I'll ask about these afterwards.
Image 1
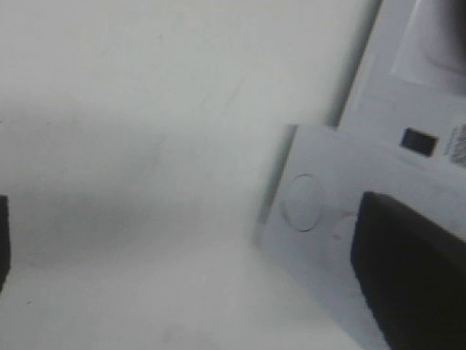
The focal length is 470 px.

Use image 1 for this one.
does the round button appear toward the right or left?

Right

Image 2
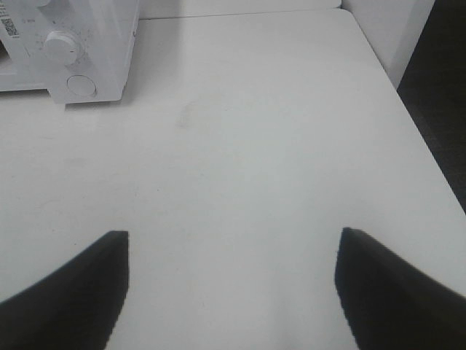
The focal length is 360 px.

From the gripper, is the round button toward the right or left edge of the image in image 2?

Left

